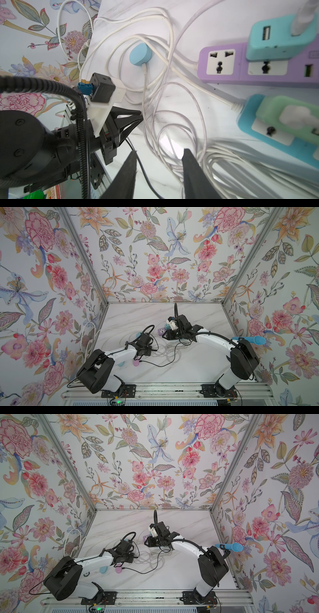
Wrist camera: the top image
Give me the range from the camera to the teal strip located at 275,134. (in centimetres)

Roughly 12.3 centimetres from the viewpoint.

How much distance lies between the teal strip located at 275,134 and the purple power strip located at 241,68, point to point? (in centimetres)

That's roughly 7.9 centimetres.

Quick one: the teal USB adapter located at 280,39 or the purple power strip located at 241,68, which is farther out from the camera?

The more distant is the purple power strip.

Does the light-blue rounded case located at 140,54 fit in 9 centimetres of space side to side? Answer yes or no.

Yes

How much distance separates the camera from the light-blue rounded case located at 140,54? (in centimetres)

27.0 centimetres, roughly.

